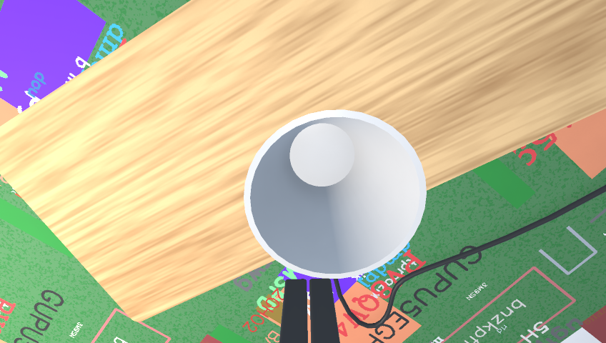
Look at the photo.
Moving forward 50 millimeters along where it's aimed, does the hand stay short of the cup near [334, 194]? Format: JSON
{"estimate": true}
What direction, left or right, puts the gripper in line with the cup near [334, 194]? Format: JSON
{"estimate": "right"}
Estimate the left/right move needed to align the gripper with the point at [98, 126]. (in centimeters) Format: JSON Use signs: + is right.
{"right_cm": -16.8}
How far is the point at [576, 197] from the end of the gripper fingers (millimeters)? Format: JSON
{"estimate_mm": 260}
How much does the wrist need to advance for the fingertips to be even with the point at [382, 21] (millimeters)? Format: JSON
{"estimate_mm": 113}
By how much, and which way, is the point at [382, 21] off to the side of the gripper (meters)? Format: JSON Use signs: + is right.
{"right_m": 0.055}
